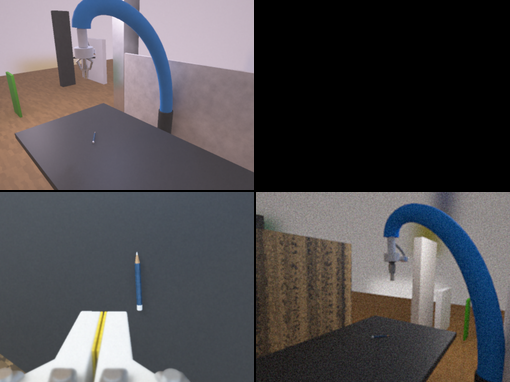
### Of the surface at (123, 193) and the surface at (176, 339), which lies nearer to the camera? Tell me briefly.
The surface at (123, 193), I think.

### depth from camera for the pencil at (138, 284)
Use centimetres. Tell me briefly.
Approximately 38.8 centimeters.

### Along the viewing direction, how far away is the surface at (117, 217)? Use centimetres. Tell me briefly.
Looks like 36.7 centimeters.

### the surface at (188, 245) further than 30 centimeters from cam
Answer yes or no.
Yes.

### If I drew a straight line from the surface at (55, 322) to the pencil at (138, 284), how long would it be? Use centimetres. Tell me briefly.
I get 15.4 centimeters.

